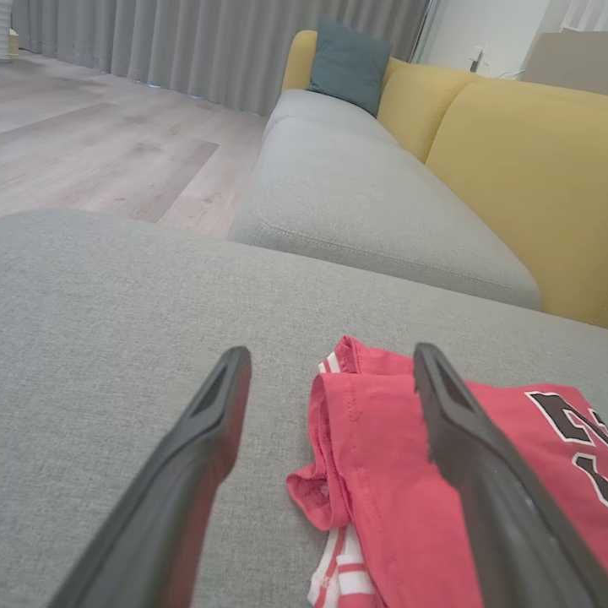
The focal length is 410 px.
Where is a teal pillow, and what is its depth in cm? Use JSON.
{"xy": [350, 53], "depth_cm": 240.6}
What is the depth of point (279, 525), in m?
0.201
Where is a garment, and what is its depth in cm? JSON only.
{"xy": [372, 486], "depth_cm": 20.8}
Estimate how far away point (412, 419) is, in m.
0.225
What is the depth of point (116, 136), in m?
1.874
